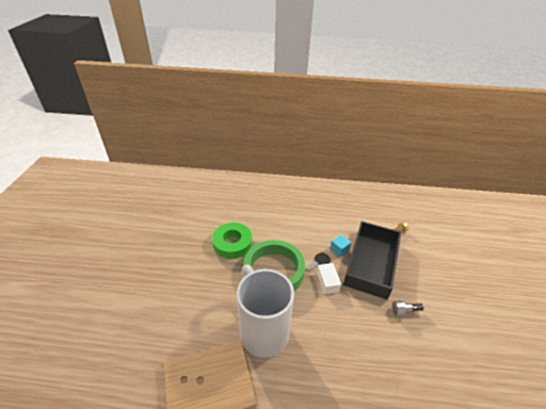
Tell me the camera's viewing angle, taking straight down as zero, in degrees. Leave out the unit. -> 48
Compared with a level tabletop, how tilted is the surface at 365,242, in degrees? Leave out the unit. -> 0
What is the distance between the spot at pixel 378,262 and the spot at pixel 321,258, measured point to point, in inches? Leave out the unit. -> 4
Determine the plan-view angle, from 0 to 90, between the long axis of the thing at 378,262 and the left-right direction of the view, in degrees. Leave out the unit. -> 69
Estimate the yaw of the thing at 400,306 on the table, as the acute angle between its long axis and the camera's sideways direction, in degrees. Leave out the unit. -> 5
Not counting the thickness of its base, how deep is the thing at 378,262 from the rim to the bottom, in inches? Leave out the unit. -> 1
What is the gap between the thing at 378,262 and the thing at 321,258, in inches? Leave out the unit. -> 1
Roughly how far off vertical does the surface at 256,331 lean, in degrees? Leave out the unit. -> 0
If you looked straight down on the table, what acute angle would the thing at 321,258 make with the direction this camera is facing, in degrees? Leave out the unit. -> 52
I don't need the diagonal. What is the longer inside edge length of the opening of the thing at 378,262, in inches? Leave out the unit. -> 5
